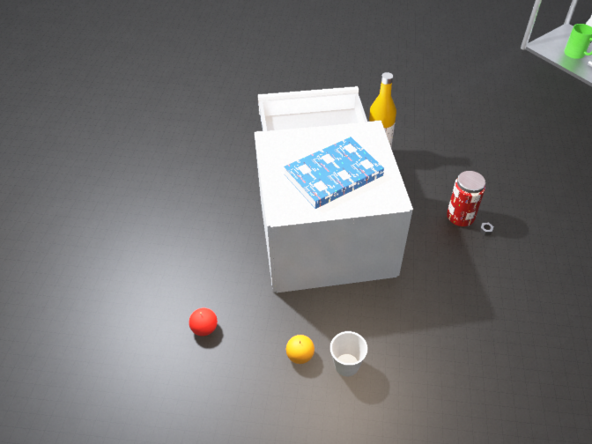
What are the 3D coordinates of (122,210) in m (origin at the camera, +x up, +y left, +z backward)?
(0.033, 0.483, -1.623)

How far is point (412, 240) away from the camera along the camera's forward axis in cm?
153.2

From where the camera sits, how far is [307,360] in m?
1.273

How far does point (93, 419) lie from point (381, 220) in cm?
75.1

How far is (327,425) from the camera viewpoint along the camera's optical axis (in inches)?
47.50

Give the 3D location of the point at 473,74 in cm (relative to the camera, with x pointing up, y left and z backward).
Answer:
(53.9, -64.8, -203.2)

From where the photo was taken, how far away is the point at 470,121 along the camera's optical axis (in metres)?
1.859

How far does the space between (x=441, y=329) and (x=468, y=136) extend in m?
0.733

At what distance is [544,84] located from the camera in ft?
6.531

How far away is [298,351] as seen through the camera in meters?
1.261

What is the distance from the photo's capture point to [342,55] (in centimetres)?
211.5

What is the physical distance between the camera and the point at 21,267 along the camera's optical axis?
1499 mm

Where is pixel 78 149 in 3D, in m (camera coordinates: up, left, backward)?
(0.223, 0.665, -1.791)

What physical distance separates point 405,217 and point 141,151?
90.9 cm

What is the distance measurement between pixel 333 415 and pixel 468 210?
654mm

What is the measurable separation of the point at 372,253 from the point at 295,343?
283 millimetres

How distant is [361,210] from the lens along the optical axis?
1261mm

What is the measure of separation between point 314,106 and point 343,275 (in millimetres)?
502
